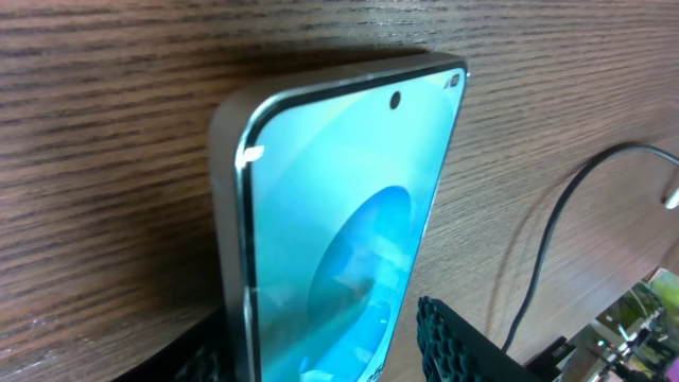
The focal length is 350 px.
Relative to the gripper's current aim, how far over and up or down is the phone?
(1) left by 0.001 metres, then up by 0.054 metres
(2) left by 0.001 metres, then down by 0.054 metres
(1)
